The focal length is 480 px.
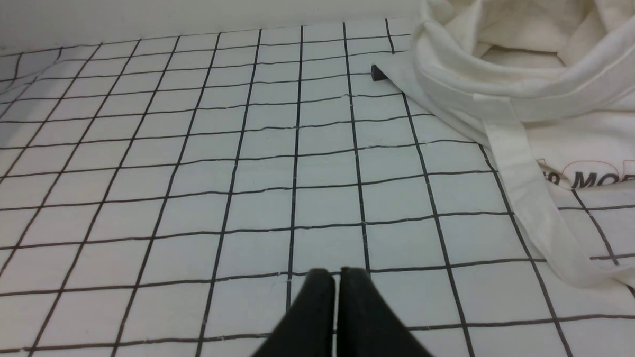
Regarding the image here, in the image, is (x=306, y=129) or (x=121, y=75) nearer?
(x=306, y=129)

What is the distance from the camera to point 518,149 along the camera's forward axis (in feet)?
1.041

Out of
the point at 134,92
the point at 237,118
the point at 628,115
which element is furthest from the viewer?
the point at 134,92

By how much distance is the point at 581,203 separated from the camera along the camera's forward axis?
304 mm

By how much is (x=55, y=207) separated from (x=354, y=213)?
8.39 inches

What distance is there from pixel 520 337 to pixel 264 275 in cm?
14.3

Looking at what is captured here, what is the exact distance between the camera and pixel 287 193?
0.337 m

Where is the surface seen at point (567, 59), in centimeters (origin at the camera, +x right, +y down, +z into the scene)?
(21.5, -10.2, 41.1)

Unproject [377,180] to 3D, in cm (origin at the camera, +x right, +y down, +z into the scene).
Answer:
(4.3, 0.1, 34.0)

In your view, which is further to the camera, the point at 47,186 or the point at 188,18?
the point at 188,18

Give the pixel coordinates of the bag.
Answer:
(536,67)

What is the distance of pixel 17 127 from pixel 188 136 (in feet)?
0.529

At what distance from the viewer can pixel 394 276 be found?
277 mm

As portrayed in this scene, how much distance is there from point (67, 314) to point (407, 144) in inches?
9.92

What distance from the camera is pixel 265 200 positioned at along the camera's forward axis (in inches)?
13.14

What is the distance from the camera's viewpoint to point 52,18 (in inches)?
20.92

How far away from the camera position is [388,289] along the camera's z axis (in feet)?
0.889

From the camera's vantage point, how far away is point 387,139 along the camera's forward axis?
0.373 m
